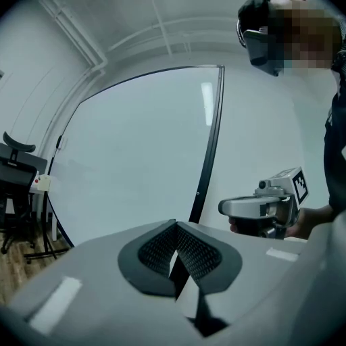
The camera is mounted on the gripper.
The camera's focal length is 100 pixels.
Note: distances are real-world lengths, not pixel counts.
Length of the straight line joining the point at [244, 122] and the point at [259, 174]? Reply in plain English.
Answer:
About 0.401 m apart.
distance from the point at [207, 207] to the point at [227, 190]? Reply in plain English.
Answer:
I'd say 0.163 m.
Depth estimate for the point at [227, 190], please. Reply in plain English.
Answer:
Somewhere near 0.573 m.
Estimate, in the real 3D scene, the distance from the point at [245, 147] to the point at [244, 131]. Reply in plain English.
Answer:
~0.128 m
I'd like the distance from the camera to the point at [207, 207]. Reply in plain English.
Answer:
Somewhere near 0.585 m.
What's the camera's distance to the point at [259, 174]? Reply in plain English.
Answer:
0.531 m from the camera.
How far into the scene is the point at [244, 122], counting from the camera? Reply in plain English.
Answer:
It's about 0.626 m away.
